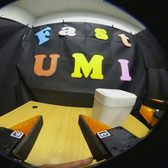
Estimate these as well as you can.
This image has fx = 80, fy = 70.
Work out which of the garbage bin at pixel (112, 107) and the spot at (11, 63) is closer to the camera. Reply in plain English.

The garbage bin at pixel (112, 107), by the look of it.

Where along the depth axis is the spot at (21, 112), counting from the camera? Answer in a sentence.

I'd say 391mm.

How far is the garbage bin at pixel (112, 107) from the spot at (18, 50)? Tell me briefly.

Approximately 1089mm.

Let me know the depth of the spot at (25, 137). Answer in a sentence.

That's 48mm.

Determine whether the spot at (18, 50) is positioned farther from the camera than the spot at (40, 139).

yes

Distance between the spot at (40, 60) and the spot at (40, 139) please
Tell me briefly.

Straight line: 794mm.

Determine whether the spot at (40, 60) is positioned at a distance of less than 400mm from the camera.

no

